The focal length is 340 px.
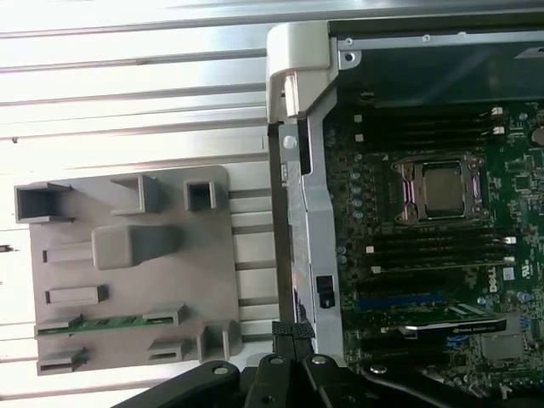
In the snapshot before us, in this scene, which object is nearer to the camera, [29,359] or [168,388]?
[168,388]

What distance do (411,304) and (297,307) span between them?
0.115m

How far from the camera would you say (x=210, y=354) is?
334 millimetres

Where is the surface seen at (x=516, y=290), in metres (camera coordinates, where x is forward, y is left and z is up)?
(0.357, -0.264, -0.087)

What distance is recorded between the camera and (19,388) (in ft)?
1.184

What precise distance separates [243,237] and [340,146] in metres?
0.143

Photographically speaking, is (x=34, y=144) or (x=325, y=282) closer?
(x=325, y=282)

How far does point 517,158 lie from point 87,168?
470mm

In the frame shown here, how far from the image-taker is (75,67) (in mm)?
374

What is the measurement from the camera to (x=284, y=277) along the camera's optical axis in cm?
35.4

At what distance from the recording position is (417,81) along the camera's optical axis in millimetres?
298

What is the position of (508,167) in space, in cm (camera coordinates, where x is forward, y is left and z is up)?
(36.2, -25.8, 4.5)

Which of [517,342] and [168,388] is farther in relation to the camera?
[517,342]

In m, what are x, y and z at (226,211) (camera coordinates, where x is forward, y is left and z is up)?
(0.368, 0.048, -0.002)

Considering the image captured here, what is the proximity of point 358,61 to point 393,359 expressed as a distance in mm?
296

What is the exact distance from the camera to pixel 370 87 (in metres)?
0.304

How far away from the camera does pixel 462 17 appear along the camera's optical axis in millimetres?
212

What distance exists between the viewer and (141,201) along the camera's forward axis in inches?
12.85

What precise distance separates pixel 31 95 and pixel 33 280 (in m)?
0.204

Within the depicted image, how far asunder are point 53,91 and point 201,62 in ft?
0.550

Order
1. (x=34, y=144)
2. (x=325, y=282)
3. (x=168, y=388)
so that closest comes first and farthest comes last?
(x=168, y=388), (x=325, y=282), (x=34, y=144)

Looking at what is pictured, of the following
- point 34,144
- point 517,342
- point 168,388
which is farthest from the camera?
point 34,144

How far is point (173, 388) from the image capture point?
9.4cm
